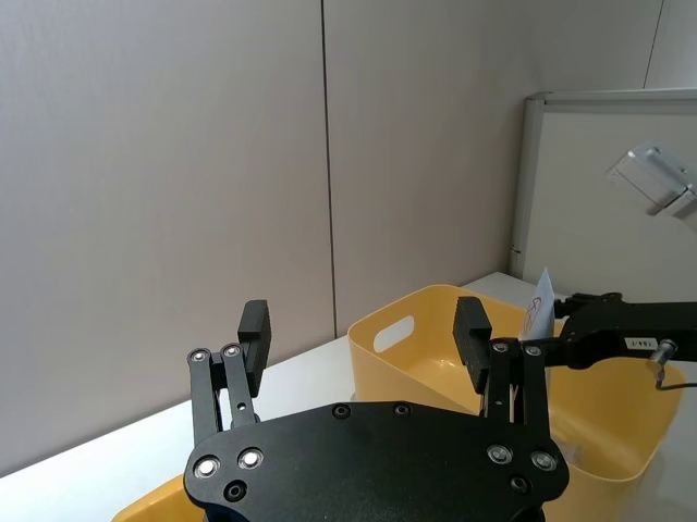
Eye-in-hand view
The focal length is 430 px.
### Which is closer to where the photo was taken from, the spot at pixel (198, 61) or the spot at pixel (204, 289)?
The spot at pixel (198, 61).

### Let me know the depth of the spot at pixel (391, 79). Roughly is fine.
0.62 m.

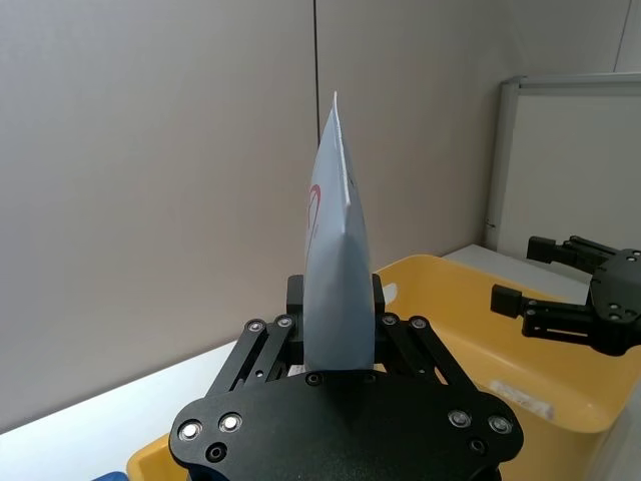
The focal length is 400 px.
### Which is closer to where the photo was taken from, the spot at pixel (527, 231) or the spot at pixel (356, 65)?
The spot at pixel (356, 65).

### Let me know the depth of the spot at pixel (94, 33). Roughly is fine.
0.38 m.

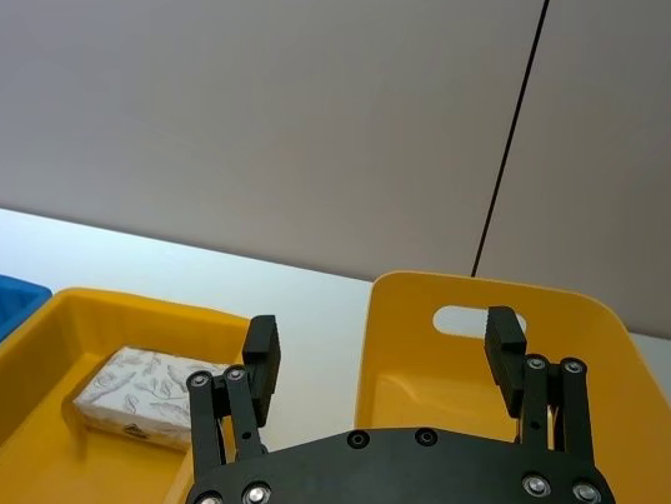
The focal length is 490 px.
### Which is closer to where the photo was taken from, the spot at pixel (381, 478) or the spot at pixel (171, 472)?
The spot at pixel (381, 478).

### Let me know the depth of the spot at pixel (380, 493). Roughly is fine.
0.11 m.

